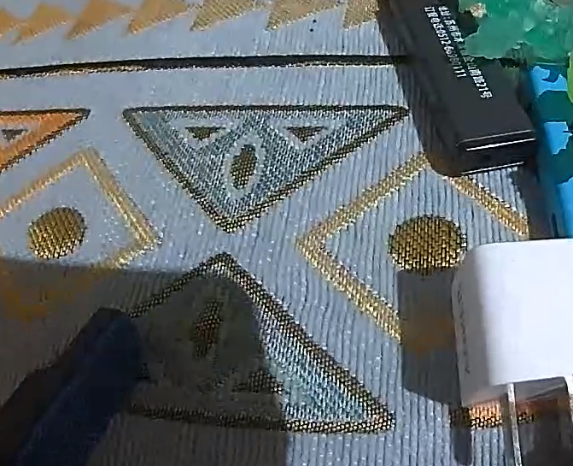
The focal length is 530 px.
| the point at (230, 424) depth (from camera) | 4.3 inches |
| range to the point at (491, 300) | 3.5 inches |
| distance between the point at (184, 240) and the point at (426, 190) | 2.5 inches |
